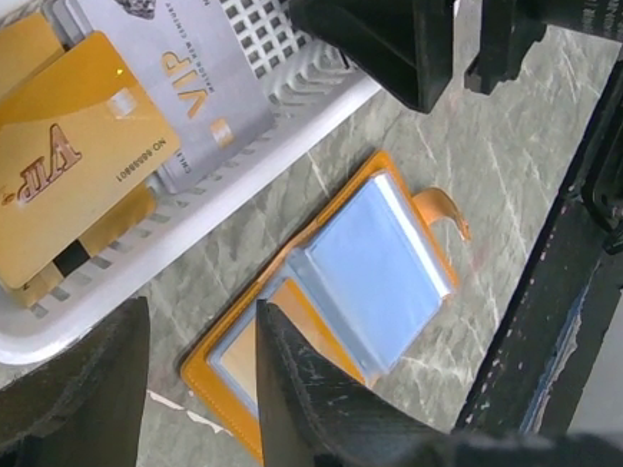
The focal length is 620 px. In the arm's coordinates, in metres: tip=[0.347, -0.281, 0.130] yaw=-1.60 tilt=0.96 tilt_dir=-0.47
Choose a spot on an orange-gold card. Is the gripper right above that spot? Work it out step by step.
Orange-gold card: pixel (65, 146)
Going straight down, the gripper lands at: (73, 272)
Gap right in the picture ≈ -0.004 m
Gap up in the picture ≈ 0.046 m
Picture right, in the arm's axes = (cos(yaw), sin(yaw)) = (cos(-1.60), sin(-1.60)) = (-0.029, -1.000)
Picture up, in the arm's axes = (-sin(yaw), cos(yaw)) = (1.000, -0.029)
Move = gap right · picture right + gap up · picture up = -0.004 · (-0.029, -1.000) + 0.046 · (1.000, -0.029) = (0.046, 0.003) m
Goal = tip + move = (0.347, -0.281) + (0.046, 0.003) = (0.393, -0.278) m
Length of the move = √(0.046² + 0.003²) = 0.046 m
Lined up (within 0.02 m)? 0.046 ≥ 0.02, so no
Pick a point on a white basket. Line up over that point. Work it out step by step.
White basket: pixel (318, 92)
Going straight down, the gripper lands at: (73, 272)
Gap right in the picture ≈ 0.109 m
Gap up in the picture ≈ 0.076 m
Picture right, in the arm's axes = (cos(yaw), sin(yaw)) = (cos(-1.60), sin(-1.60)) = (-0.029, -1.000)
Picture up, in the arm's axes = (-sin(yaw), cos(yaw)) = (1.000, -0.029)
Move = gap right · picture right + gap up · picture up = 0.109 · (-0.029, -1.000) + 0.076 · (1.000, -0.029) = (0.073, -0.111) m
Goal = tip + move = (0.347, -0.281) + (0.073, -0.111) = (0.420, -0.392) m
Length of the move = √(0.073² + (-0.111)²) = 0.133 m
Lined up before moving (within 0.02 m)? 0.133 ≥ 0.02, so no
